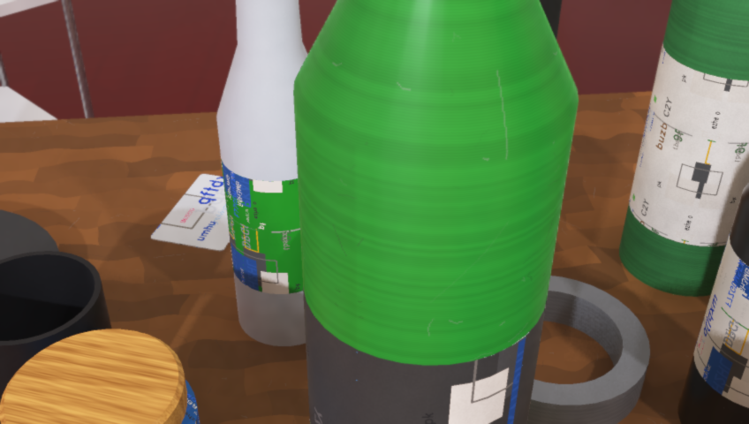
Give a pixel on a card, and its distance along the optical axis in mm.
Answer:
[198, 216], 610 mm

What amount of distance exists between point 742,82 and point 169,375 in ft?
1.087

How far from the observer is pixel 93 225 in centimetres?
60.1

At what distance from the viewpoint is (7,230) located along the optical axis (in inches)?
22.56

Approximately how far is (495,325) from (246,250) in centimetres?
22.6

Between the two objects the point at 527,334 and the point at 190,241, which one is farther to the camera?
the point at 190,241

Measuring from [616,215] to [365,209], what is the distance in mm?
409

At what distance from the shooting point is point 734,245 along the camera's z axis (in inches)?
15.44

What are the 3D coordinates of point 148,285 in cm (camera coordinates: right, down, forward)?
(-14.4, 4.7, 54.8)

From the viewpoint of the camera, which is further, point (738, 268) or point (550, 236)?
point (738, 268)

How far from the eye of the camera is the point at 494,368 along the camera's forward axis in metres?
0.284

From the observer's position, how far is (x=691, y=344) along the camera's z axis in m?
0.508

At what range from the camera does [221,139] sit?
0.443 m

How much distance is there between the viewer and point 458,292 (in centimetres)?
25.9

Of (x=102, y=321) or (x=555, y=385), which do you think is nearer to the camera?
(x=102, y=321)

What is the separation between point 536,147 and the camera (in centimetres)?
24.0

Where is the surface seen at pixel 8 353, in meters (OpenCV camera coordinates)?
(-0.165, 0.064, 0.387)

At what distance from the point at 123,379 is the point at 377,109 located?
0.544 feet
